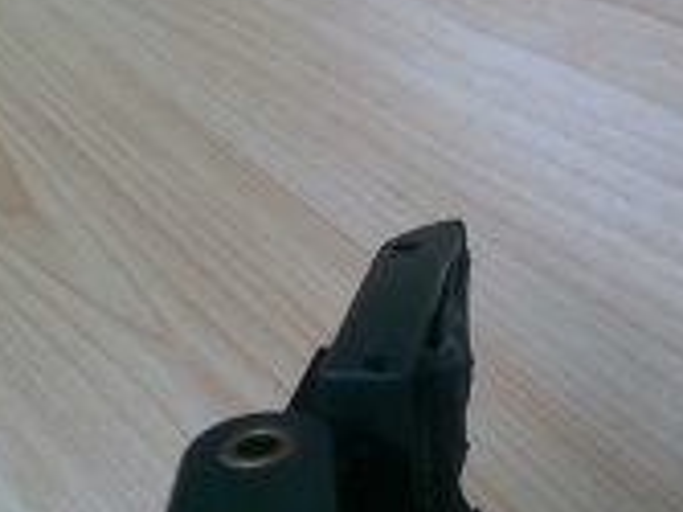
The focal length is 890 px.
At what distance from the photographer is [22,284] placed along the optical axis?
20.6 cm

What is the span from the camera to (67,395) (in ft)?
0.620

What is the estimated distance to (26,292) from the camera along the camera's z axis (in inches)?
8.05

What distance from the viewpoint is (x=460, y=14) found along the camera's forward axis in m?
0.198

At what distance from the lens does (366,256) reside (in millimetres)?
179

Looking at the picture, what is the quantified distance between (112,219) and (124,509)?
0.063 meters

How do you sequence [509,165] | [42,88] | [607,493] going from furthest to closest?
[42,88] → [509,165] → [607,493]

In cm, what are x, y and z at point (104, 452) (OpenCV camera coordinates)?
(-4.2, 3.6, 18.0)

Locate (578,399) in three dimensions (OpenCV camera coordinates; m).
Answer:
(0.041, 0.025, 0.150)

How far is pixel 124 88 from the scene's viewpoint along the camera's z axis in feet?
0.732

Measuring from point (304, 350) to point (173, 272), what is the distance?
1.41 inches

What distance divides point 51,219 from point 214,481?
6.06 inches

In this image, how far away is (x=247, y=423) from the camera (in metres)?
0.076

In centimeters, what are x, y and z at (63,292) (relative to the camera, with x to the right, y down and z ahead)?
(-5.5, 0.7, 20.1)

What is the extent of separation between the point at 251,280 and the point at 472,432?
0.056 m

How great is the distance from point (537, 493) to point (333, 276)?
2.33 inches

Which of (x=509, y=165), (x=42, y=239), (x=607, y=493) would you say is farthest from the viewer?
(x=42, y=239)

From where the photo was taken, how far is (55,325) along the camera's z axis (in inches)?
7.78

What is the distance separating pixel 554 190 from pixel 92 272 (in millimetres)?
98

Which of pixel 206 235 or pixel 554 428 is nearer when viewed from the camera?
pixel 554 428

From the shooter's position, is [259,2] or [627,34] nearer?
[627,34]

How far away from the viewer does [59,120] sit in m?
0.225

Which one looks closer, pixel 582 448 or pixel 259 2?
pixel 582 448
